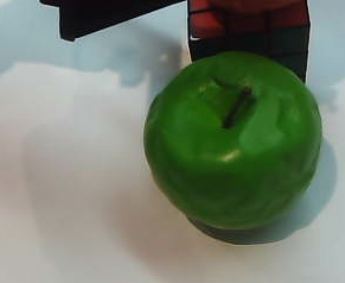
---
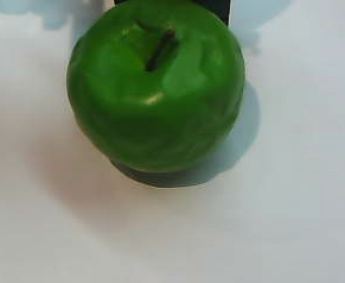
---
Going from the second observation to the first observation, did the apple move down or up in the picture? down
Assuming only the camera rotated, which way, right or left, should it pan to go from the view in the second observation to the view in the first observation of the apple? left
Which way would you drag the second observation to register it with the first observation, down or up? down
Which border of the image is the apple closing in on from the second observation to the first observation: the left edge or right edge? right edge
